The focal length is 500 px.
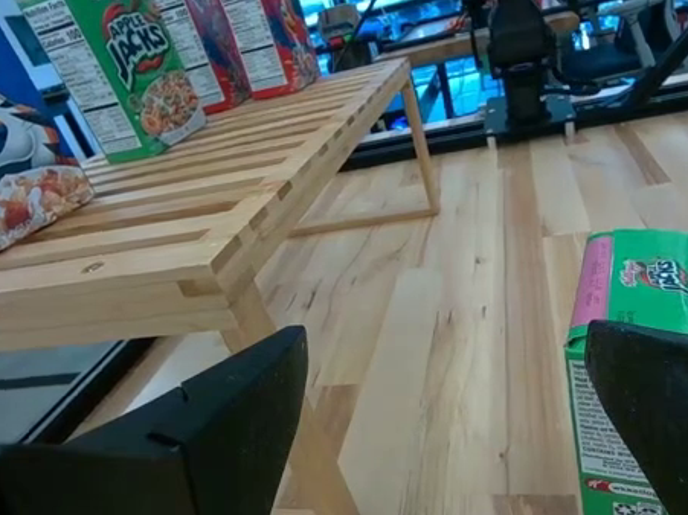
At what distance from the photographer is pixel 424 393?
0.324 meters

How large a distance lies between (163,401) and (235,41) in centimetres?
47.2

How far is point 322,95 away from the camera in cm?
41.3

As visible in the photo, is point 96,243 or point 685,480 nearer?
point 685,480

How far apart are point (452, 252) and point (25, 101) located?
13.76 inches

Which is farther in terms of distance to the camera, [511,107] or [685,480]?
[511,107]

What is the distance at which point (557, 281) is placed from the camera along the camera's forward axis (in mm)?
384

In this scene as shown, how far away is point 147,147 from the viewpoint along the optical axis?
36.3 centimetres

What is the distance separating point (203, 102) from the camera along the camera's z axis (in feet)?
1.542

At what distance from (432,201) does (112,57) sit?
0.341 metres

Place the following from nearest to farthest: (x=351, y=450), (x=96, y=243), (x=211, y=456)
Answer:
(x=211, y=456) → (x=96, y=243) → (x=351, y=450)

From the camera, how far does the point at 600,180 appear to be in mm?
515

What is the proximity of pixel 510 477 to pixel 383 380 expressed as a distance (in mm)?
119

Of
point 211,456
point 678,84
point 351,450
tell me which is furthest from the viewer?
point 678,84

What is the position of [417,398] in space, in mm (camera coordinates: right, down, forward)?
(49, 93, 323)

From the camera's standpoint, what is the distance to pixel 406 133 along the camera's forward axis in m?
0.828

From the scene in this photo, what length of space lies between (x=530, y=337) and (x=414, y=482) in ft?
0.441

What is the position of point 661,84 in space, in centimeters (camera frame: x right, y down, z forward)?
(43.3, -23.7, 62.5)

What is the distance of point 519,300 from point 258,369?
0.331 meters

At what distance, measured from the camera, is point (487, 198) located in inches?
22.06

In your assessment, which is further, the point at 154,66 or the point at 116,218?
the point at 154,66

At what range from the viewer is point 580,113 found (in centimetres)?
67.0

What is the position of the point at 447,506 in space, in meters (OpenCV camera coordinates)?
(0.053, 0.128, 0.247)
